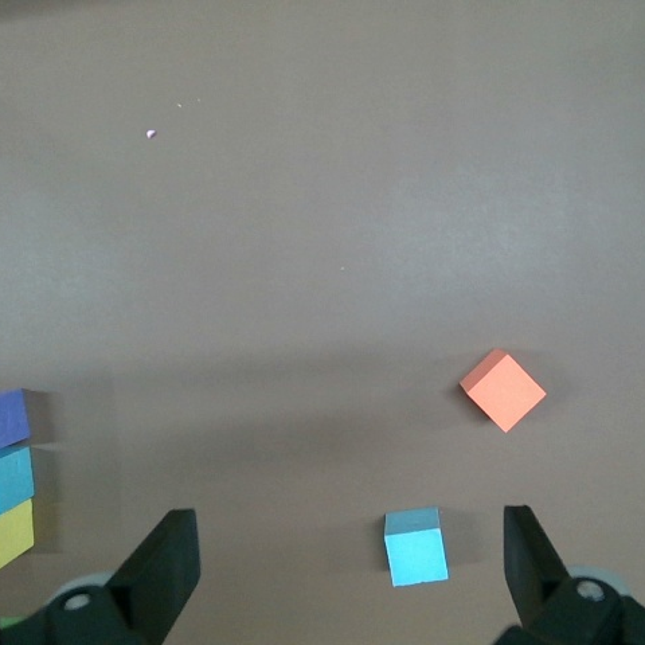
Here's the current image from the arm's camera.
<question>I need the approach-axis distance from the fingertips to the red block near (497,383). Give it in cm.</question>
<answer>about 37.2 cm</answer>
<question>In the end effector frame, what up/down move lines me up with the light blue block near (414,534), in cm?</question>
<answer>21.2 cm down</answer>
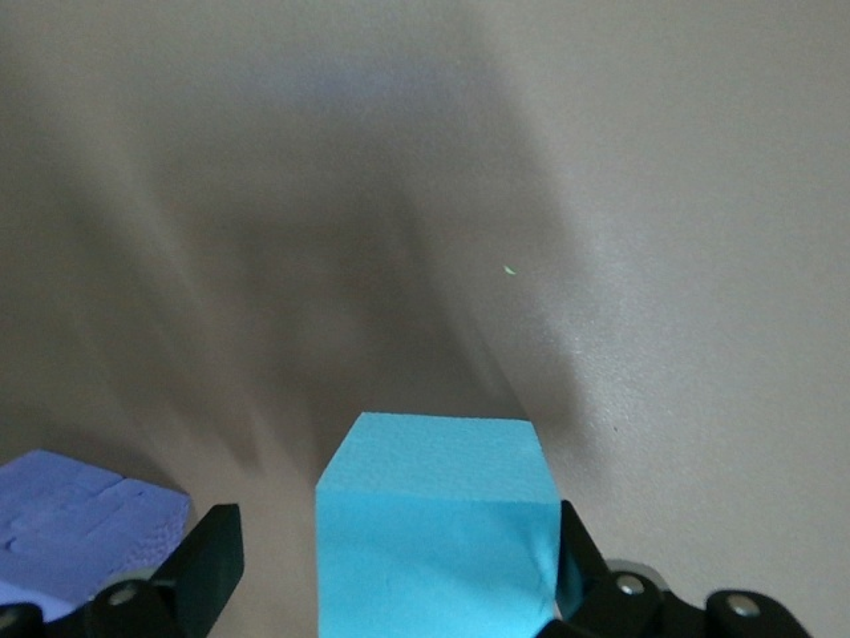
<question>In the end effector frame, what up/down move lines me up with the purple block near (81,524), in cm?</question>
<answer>0.4 cm down</answer>
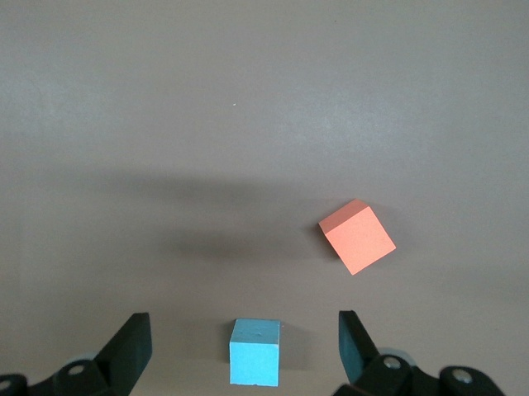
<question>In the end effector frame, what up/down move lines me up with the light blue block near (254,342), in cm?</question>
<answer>14.6 cm down</answer>
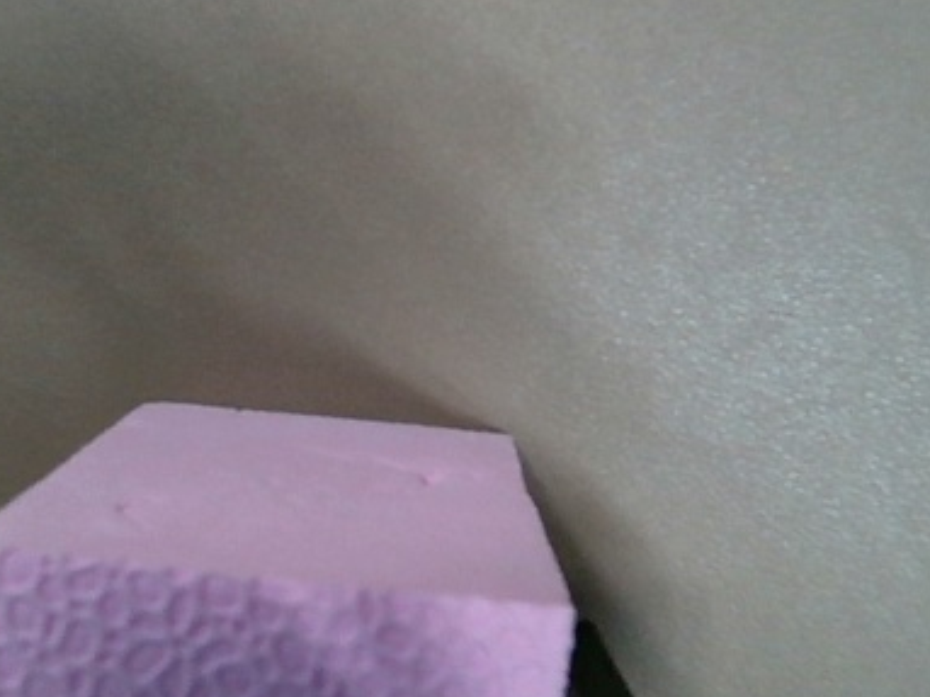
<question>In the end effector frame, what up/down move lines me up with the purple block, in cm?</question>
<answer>3.5 cm up</answer>
